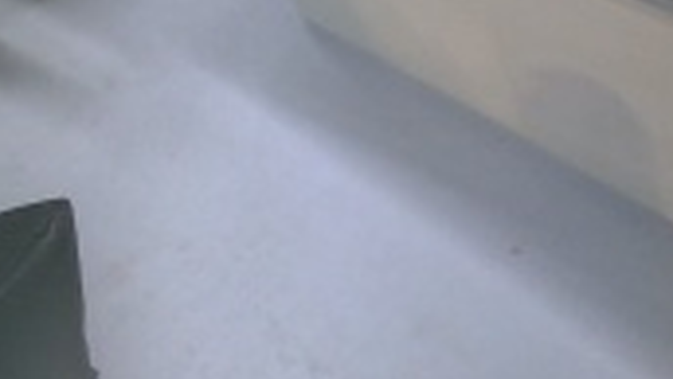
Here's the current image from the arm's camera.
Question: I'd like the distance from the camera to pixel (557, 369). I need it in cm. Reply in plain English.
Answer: It's about 18.0 cm away.

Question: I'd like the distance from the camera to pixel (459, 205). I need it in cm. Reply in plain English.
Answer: It's about 21.4 cm away.

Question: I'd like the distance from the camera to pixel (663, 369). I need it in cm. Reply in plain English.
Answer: It's about 17.3 cm away.

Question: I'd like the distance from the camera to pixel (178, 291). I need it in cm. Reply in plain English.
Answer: It's about 22.5 cm away.

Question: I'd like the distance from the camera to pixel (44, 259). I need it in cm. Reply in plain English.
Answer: It's about 8.5 cm away.

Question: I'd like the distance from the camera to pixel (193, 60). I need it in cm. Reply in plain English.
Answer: It's about 28.0 cm away.

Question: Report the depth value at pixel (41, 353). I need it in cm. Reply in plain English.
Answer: Depth: 8.5 cm.

